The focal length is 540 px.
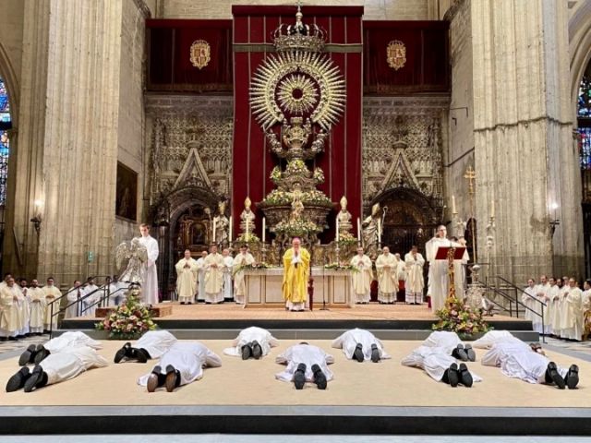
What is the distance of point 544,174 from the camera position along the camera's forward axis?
14.4m

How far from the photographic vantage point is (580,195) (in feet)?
63.0

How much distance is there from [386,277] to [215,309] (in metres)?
5.98

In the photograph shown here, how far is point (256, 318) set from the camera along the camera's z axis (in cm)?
1053

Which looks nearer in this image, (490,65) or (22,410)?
(22,410)

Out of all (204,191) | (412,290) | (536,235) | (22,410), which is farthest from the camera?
(204,191)

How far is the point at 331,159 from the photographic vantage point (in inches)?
782

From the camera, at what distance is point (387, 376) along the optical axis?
6898mm

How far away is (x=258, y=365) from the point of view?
7613 millimetres

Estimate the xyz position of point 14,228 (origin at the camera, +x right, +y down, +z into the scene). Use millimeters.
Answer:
(-8736, 215, 16828)

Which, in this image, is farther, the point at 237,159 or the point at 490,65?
the point at 237,159

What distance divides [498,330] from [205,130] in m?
15.3

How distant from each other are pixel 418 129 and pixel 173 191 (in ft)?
33.0

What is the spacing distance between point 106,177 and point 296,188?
5924 millimetres

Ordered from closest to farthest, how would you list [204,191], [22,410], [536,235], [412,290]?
[22,410] < [536,235] < [412,290] < [204,191]

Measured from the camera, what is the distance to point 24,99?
1741 cm

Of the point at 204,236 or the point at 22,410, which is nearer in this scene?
the point at 22,410

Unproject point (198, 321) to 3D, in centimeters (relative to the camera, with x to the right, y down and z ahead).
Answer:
(-188, 193, 1043)

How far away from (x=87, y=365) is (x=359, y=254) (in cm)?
1033

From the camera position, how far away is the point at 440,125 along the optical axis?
70.9 feet

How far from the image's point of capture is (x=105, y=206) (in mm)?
16250

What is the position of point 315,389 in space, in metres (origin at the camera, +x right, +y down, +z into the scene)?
(0.23, 1.91, 6.17)

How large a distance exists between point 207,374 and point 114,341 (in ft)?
11.5
